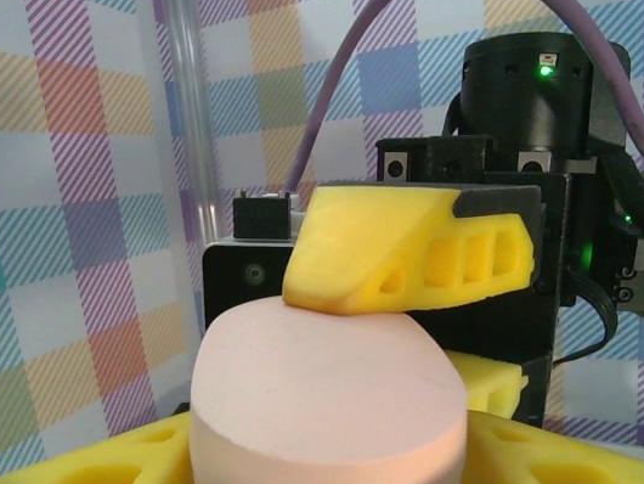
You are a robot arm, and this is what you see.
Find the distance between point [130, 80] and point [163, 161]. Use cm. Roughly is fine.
Best guess: 13 centimetres.
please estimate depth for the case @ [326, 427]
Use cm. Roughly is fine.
It's 6 centimetres away.
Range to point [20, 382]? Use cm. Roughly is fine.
Looks like 55 centimetres.
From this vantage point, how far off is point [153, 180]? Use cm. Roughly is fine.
Maybe 75 centimetres.
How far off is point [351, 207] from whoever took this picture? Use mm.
Somewhere near 99 millimetres.
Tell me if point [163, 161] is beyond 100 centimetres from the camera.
no
